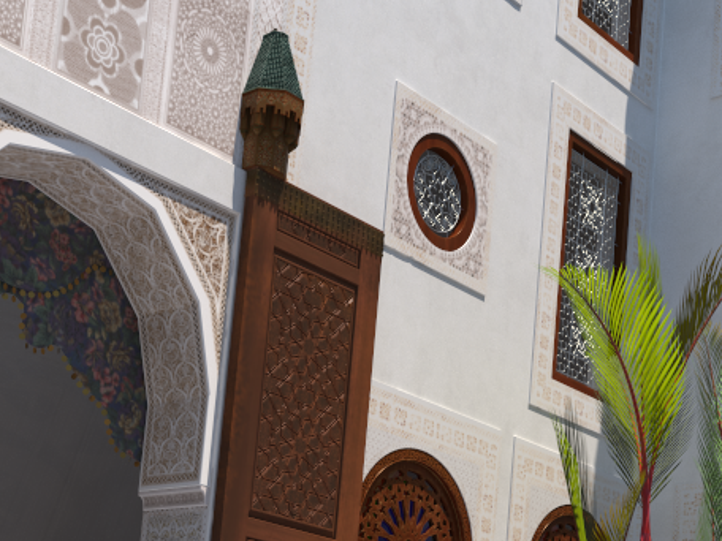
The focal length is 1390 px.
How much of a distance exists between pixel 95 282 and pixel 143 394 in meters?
0.35

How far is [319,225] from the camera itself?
426 centimetres

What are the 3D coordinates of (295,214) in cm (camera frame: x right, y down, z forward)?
(-19, -16, 419)

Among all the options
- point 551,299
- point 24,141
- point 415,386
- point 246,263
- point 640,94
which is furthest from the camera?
point 640,94

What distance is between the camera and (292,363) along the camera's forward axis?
408 cm

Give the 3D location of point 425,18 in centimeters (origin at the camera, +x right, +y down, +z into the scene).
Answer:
(20, -81, 496)

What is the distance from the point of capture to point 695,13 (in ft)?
20.3

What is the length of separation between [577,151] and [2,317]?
2.55 meters

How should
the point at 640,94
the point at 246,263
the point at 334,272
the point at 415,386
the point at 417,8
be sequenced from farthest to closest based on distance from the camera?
the point at 640,94, the point at 417,8, the point at 415,386, the point at 334,272, the point at 246,263

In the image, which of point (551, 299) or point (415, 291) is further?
point (551, 299)

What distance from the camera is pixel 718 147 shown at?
19.3 feet

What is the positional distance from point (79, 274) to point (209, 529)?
0.81 metres

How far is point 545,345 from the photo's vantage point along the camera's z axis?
523 centimetres

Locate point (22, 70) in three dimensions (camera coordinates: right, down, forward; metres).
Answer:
(-0.84, -0.49, 3.57)

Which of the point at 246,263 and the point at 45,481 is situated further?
the point at 45,481

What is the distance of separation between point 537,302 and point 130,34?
1980 millimetres

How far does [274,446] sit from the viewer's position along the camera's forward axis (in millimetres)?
3966

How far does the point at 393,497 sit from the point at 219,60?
1441 mm

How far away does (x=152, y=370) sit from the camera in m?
4.04

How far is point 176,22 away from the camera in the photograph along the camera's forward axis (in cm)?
404

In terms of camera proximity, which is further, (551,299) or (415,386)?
(551,299)

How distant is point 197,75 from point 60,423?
2.72 metres

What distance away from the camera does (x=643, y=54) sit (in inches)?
240
